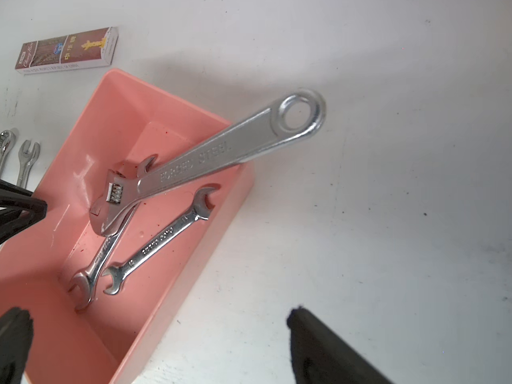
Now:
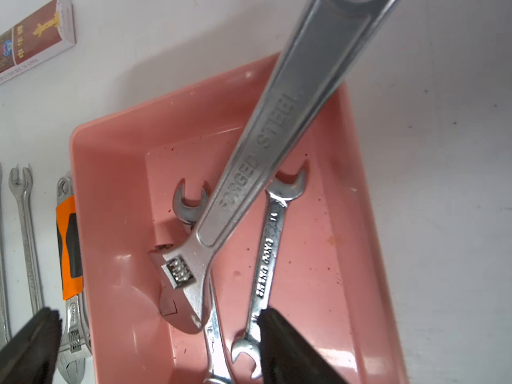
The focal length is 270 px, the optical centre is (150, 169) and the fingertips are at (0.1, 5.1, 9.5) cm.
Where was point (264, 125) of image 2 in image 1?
[205, 150]
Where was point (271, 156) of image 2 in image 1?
[198, 170]
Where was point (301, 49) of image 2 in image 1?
[245, 127]
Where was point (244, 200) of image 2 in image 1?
[173, 184]
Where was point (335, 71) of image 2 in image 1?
[249, 152]
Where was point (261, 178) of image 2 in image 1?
[187, 177]
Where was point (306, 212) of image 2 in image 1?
[201, 230]
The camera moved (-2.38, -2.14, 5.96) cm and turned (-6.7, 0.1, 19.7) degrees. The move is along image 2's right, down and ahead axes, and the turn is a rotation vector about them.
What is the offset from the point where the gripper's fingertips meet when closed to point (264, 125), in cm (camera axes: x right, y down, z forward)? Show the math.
Same point in image 1: (205, 150)
Lens distortion: small
Corrected for the turn = (205, 150) rotated by (6.7, -0.1, -19.7) degrees = (190, 101)
Shift in x = 190 - 264 = -74 px
Pixels from centre = 190 - 150 = 40 px
Depth = (focal length × move right - pixels from centre × move ahead) / shift = (270 × (-2.38) - 40 × 5.96) / (-74) = (-642.6 - 238.4) / (-74) = -881 / (-74) = 11.9 cm
Right of the camera = (x - centre x) × depth / focal length = (264 - 150) × 11.9 / 270 = 5.0 cm
Down from the camera = (y - centre y) × depth / focal length = (125 - 169) × 11.9 / 270 = -1.9 cm
Offset = (right, down, depth) - fingertips = (5.0, -1.9, 11.9) - (0.1, 5.1, 9.5) = (4.9, -7.0, 2.4) cm
Would the fingertips close on that exact spot? no
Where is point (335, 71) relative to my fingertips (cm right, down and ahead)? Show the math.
Same point in image 1: (249, 152)
Lens distortion: small
Corrected for the turn = (249, 152) rotated by (6.7, -0.1, -19.7) degrees = (233, 87)
Shift in x = 233 - 335 = -102 px
Pixels from centre = 233 - 150 = 83 px
Depth = (focal length × move right - pixels from centre × move ahead) / shift = (270 × (-2.38) - 83 × 5.96) / (-102) = (-642.6 - 494.68) / (-102) = -1137.28 / (-102) = 11.1 cm
Right of the camera ≈ 7.6 cm
Down from the camera ≈ -3.8 cm
Offset = (right, down, depth) - fingertips = (7.6, -3.8, 11.1) - (0.1, 5.1, 9.5) = (7.5, -8.9, 1.6) cm
Would the fingertips close on that exact spot? no
